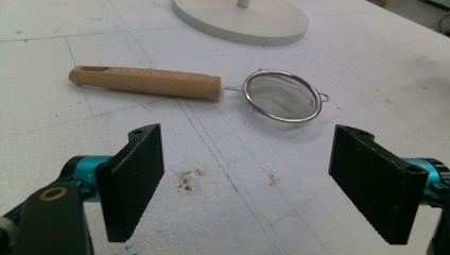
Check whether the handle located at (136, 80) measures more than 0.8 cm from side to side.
Yes
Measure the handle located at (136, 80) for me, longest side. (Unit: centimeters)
12.2 cm end to end.
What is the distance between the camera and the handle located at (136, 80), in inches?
The depth is 7.3 in.
